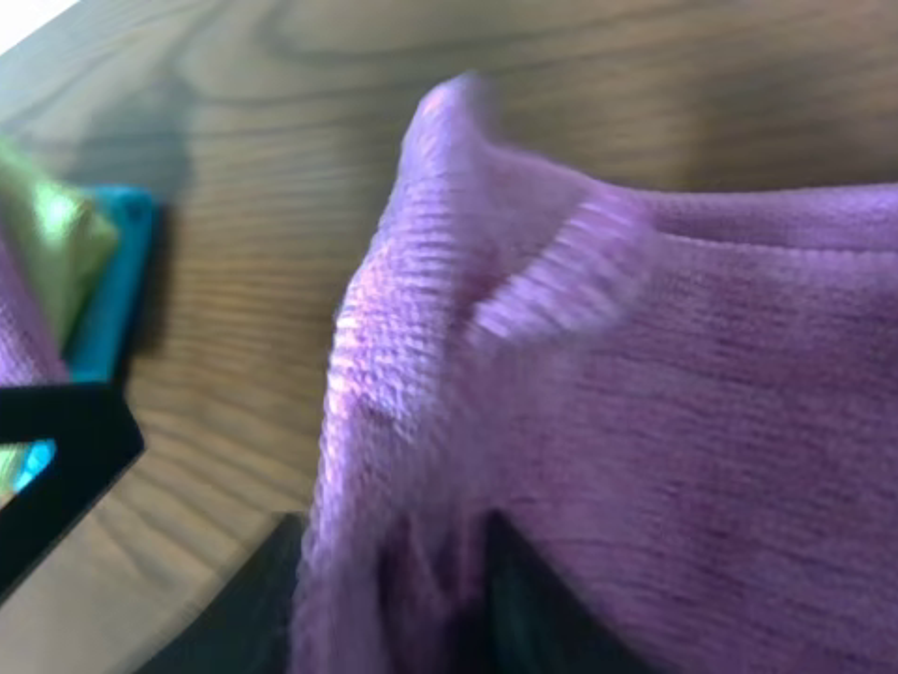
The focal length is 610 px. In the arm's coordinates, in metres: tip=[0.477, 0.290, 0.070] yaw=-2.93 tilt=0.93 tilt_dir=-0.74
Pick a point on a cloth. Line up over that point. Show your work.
Cloth: pixel (672, 373)
Going straight down, the gripper lands at: (384, 557)
Error right in the picture ~ 0.031 m
Error up in the picture ~ 0.036 m
Picture right, in the arm's axes = (cos(yaw), sin(yaw)) = (cos(-2.93), sin(-2.93)) = (-0.978, -0.210)
Picture up, in the arm's axes = (-sin(yaw), cos(yaw)) = (0.210, -0.978)
Move = error right * picture right + error up * picture up = 0.031 * (-0.978, -0.210) + 0.036 * (0.210, -0.978) = (-0.023, -0.042) m
Goal = tip + move = (0.477, 0.290) + (-0.023, -0.042) = (0.454, 0.248) m
Length of the move = sqrt((-0.023)**2 + (-0.042)**2) = 0.048 m
Lined up before the move (within 0.02 m)? 0.048 >= 0.02, so no
